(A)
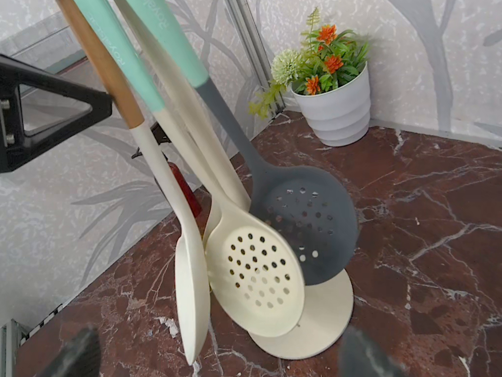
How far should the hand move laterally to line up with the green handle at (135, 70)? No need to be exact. Roughly 6 cm left for the green handle at (135, 70).
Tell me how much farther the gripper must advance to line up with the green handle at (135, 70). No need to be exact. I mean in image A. Around 16 cm forward.
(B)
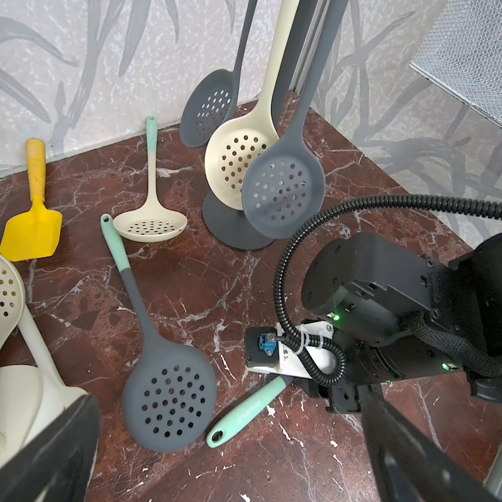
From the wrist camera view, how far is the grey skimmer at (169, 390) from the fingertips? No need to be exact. It measures 23 cm.
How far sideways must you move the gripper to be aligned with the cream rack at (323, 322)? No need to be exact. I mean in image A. 12 cm right.
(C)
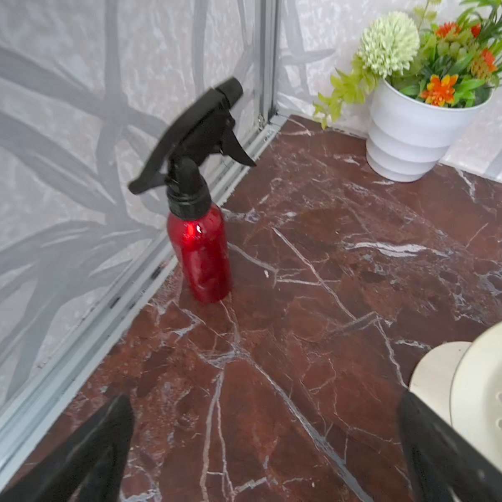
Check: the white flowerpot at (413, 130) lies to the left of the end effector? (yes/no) no
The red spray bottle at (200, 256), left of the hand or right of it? Confirmed: left.
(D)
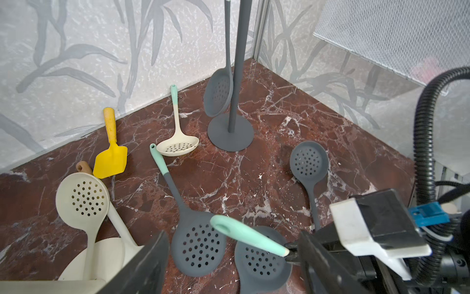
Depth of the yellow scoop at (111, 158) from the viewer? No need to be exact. Looks like 39 cm.
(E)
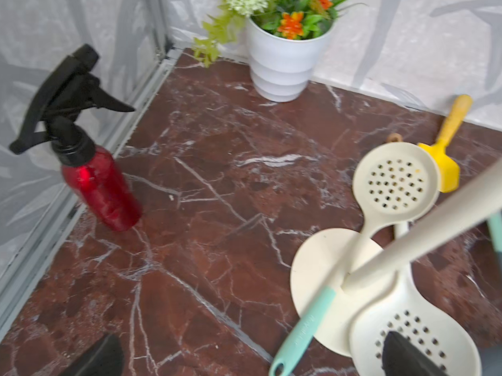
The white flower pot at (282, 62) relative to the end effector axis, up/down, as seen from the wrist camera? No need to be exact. A correction of 7 cm up.
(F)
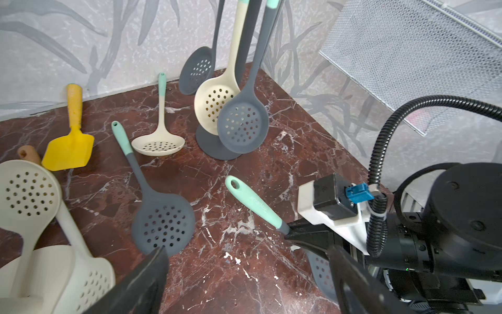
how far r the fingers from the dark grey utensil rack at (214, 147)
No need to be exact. Roughly 38 cm.
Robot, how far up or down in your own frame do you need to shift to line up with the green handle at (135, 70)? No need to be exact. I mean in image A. Approximately 3 cm up.
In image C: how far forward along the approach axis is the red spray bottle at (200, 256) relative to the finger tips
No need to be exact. I'd say 15 cm.
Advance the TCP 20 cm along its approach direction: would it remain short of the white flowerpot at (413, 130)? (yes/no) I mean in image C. yes
